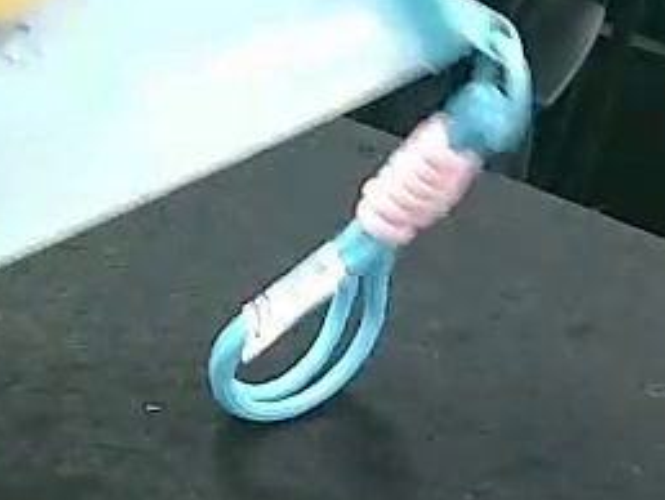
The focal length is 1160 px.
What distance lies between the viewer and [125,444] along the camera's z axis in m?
0.293

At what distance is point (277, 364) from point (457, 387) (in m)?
0.052

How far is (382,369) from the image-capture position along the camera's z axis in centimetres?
33.2

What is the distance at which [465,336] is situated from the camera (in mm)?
351

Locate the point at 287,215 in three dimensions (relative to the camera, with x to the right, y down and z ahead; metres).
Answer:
(-0.015, -0.011, 0.389)

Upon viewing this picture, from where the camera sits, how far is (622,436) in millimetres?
325

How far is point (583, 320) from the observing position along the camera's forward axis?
0.368 metres

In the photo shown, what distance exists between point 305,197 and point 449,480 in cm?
13.4

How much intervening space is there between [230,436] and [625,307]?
0.484 ft

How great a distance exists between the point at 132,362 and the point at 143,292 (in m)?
0.030

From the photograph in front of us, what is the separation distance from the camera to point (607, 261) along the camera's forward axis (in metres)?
0.399

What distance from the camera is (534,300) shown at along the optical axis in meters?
0.373

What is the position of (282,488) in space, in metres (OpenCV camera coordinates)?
(-0.013, 0.060, 0.288)

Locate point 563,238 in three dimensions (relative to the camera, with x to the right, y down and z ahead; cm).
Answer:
(8.1, -0.4, 40.6)

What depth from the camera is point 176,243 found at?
364 millimetres

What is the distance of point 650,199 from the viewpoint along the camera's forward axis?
4.932 ft
